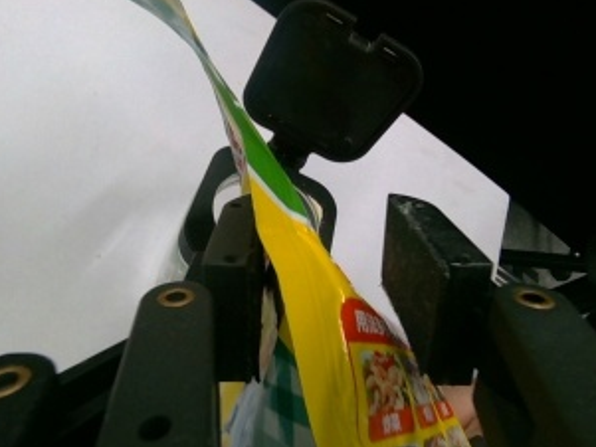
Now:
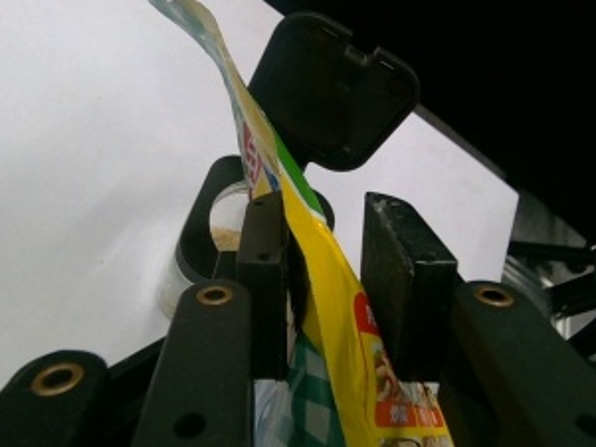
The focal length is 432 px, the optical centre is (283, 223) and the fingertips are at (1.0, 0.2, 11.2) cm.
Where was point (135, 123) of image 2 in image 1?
[132, 119]
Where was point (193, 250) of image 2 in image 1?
[197, 238]
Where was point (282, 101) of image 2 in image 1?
[282, 91]
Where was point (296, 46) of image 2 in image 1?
[300, 32]
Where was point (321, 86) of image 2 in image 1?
[323, 74]
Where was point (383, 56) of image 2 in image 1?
[386, 42]
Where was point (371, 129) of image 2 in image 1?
[373, 118]
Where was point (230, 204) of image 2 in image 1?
[233, 194]
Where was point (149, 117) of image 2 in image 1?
[146, 114]
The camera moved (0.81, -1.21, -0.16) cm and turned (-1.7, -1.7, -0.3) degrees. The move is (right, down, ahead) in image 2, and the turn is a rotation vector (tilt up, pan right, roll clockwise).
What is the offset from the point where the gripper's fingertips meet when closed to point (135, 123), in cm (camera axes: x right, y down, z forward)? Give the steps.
Match in image 1: (132, 119)
Lens distortion: small, but the point shifts too little to triangulate reliably
Depth ≈ 31.2 cm
Right of the camera = (x - centre x) · depth / focal length = (135 - 283) · 31.2 / 432 = -10.7 cm
Down from the camera = (y - centre y) · depth / focal length = (123 - 223) · 31.2 / 432 = -7.2 cm
From the fingertips = (right, down, depth) - fingertips = (-10.7, -7.2, 31.2) - (1.0, 0.2, 11.2) = (-11.7, -7.4, 20.0) cm
If I closed now, would that point be between the fingertips? no
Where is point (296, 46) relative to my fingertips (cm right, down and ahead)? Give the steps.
Match in image 1: (300, 32)
Lens distortion: small
Corrected for the turn = (300, 32) rotated by (1.7, 1.7, 0.3) degrees = (314, 16)
Parallax in y = 16 - 46 = -30 px
Pixels from centre = 16 - 223 = -207 px
Depth = (focal length · move down - pixels from centre · move ahead) / parallax = (432 · (-1.21) - (-207) · (-0.16)) / (-30) = (-522.72 - 33.12) / (-30) = -555.84 / (-30) = 18.5 cm
Right of the camera = (x - centre x) · depth / focal length = (296 - 283) · 18.5 / 432 = 0.6 cm
Down from the camera = (y - centre y) · depth / focal length = (46 - 223) · 18.5 / 432 = -7.6 cm
From the fingertips = (right, down, depth) - fingertips = (0.6, -7.6, 18.5) - (1.0, 0.2, 11.2) = (-0.4, -7.8, 7.3) cm
If I closed now, would that point be between the fingertips? no
